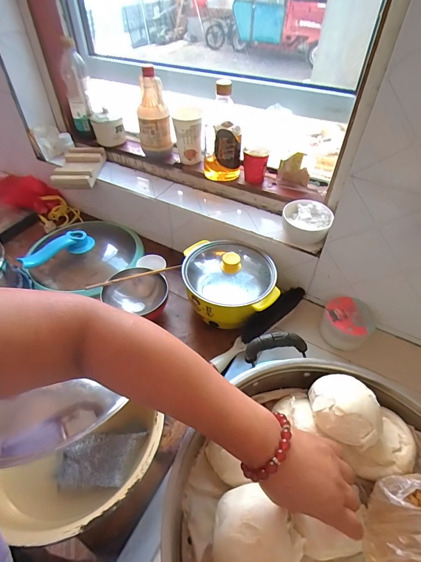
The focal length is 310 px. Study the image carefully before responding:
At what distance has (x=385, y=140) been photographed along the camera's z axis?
454 mm

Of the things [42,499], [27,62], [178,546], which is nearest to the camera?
[178,546]

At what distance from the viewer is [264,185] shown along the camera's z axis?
0.77 metres

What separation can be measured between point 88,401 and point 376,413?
1.294 feet

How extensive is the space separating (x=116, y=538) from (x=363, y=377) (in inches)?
16.23

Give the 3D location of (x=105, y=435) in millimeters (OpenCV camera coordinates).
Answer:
(-171, 253, 506)

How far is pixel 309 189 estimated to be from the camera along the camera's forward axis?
741mm

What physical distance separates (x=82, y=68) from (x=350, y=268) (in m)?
0.89

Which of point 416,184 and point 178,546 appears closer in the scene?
point 178,546

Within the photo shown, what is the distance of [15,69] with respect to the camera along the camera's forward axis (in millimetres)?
816

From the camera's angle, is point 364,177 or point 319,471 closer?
point 319,471

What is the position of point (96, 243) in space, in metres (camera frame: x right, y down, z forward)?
(-0.308, -0.100, 0.838)

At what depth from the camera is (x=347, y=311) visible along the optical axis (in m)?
0.63

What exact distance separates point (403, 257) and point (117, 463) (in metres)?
0.59

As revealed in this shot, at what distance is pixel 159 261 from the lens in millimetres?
777

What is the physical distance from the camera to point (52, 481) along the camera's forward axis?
47.0 centimetres

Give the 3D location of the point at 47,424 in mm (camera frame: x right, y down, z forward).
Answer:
(-232, 205, 442)

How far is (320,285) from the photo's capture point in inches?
27.47

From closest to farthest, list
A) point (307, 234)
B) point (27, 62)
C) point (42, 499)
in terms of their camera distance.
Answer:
1. point (42, 499)
2. point (307, 234)
3. point (27, 62)

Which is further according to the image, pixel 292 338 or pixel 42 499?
pixel 42 499

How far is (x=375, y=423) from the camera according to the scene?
34.6 centimetres

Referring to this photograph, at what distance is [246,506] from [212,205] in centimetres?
69.9

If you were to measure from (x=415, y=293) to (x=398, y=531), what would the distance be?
0.43 meters
